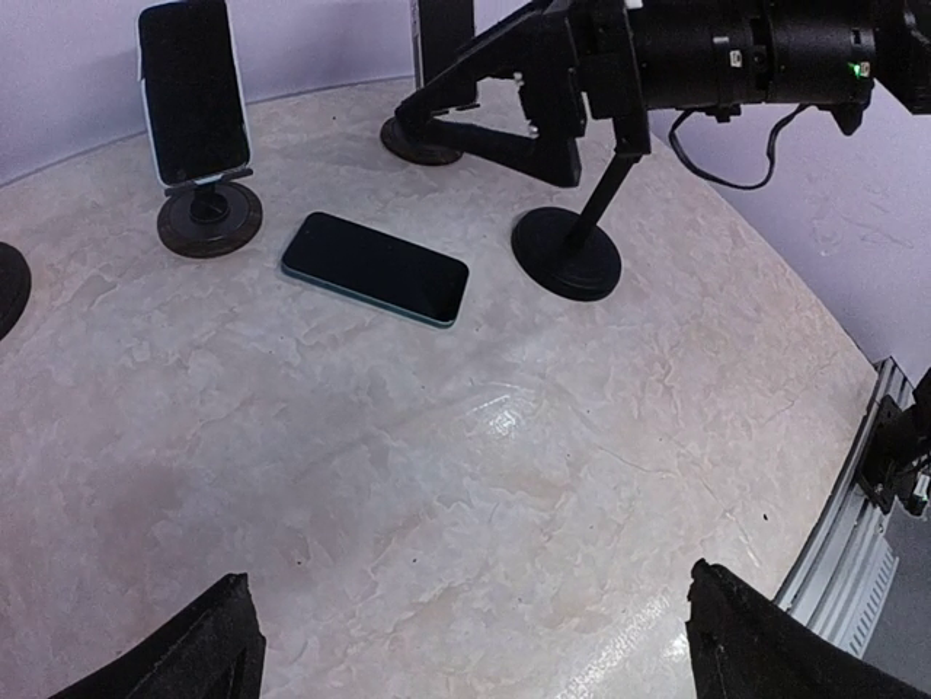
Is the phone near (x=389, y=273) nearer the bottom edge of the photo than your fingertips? No.
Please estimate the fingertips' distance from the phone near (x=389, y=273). About 0.34 m.
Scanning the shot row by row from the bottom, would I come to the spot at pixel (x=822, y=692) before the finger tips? Yes.
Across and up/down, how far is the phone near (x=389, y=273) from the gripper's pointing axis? The gripper should go 0.06 m left and 0.04 m down.
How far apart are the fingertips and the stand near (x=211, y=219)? The gap is 0.39 m.
